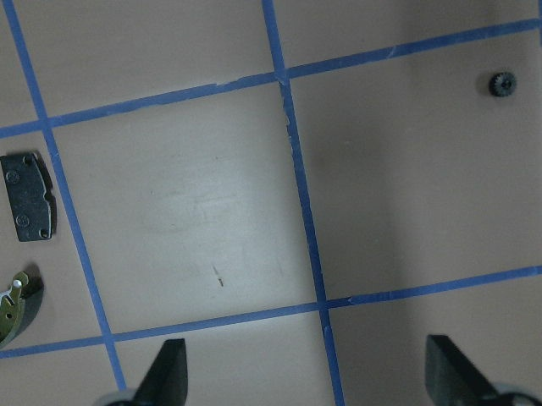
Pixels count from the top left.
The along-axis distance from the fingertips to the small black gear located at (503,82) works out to 22 centimetres.
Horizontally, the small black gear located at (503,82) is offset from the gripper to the right.
